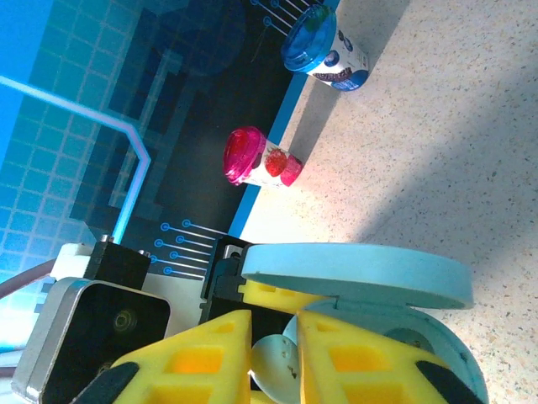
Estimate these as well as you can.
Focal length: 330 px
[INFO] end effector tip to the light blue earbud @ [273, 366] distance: 0.01 m
